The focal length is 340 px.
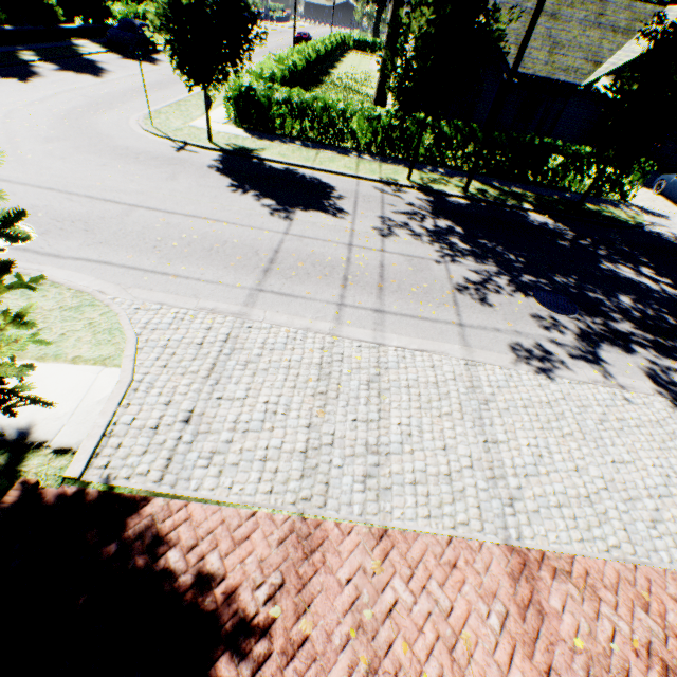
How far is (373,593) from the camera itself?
3.71m

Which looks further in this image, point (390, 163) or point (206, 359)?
point (390, 163)

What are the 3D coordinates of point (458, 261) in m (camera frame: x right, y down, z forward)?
(3.41, -2.18, 9.62)

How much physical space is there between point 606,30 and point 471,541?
31980 millimetres

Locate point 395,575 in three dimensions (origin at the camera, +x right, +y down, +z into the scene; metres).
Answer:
(0.65, 2.73, 3.89)

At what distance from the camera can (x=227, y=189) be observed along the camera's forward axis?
10.7 meters

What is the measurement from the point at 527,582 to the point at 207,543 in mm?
3806

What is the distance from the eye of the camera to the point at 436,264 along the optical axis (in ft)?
30.5

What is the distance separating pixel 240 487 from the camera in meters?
4.40

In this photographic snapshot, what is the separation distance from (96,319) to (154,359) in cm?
142

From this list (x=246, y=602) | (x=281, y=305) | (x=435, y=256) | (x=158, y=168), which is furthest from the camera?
(x=158, y=168)

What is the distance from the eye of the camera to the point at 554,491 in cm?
500

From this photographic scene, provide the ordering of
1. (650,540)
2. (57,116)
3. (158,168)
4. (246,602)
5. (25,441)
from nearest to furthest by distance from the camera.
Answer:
(246,602)
(25,441)
(650,540)
(158,168)
(57,116)

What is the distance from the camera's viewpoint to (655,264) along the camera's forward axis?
38.0 ft

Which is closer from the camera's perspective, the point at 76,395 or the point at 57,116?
the point at 76,395

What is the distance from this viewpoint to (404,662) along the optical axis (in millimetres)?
3291

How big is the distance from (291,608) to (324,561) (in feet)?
1.85

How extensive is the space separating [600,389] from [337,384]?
528 centimetres

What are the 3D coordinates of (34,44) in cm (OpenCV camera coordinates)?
(-1911, -1844, 2127)

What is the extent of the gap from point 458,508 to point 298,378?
3048mm

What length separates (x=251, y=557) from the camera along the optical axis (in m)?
3.80

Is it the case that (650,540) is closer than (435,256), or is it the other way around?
(650,540)

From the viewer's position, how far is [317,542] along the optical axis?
4.05 meters
